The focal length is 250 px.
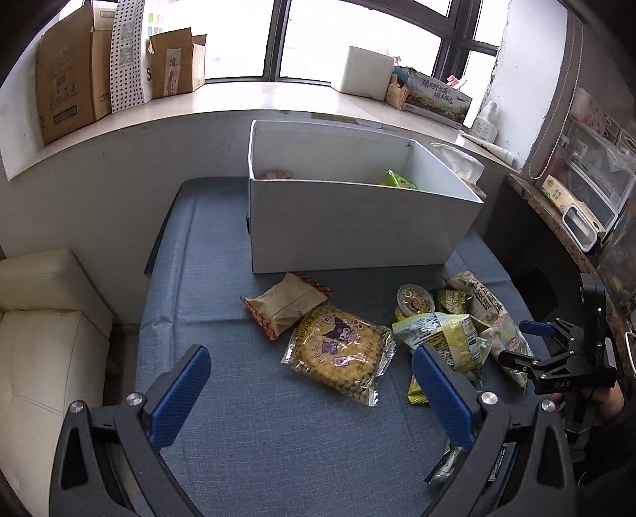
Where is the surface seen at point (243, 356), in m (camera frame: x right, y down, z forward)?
(-0.066, 0.076, 0.213)

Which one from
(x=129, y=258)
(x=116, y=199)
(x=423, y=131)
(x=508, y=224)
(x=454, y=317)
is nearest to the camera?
(x=454, y=317)

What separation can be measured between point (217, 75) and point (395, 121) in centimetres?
69.1

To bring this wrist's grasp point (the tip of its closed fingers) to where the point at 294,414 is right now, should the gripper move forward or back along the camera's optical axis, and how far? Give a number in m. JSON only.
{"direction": "forward", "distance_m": 0.056}

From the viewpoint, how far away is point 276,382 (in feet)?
0.666

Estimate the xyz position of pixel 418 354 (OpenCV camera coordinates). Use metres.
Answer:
(0.049, 0.036, 0.102)

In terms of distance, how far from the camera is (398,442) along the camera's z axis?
177 millimetres

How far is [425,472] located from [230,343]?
0.230 metres

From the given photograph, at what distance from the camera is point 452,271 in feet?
1.106

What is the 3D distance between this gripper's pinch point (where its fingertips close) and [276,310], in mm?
103

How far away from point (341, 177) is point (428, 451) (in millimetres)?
428

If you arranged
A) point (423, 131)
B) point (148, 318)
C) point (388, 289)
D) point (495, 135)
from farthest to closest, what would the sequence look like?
point (495, 135) > point (423, 131) > point (388, 289) > point (148, 318)

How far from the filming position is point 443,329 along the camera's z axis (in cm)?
19.2

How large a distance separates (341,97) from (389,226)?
532 mm

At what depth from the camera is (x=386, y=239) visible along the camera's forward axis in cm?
27.3

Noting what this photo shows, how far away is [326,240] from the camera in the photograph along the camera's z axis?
10.11 inches

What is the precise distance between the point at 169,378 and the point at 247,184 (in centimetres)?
38.8

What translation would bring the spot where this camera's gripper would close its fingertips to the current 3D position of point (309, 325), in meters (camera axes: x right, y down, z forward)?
(-0.004, 0.012, 0.098)

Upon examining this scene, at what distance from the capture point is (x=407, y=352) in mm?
241

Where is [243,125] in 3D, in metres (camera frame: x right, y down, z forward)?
(-0.120, -0.255, 0.348)

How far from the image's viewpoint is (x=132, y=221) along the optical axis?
420 millimetres

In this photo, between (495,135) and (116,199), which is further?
(495,135)

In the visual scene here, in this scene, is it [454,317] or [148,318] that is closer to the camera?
[454,317]

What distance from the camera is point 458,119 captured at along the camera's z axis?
0.658 m

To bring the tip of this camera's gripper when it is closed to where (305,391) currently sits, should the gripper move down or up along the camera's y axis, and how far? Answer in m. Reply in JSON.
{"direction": "down", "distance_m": 0.068}

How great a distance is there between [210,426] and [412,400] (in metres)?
0.188

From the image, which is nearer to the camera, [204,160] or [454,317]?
[454,317]
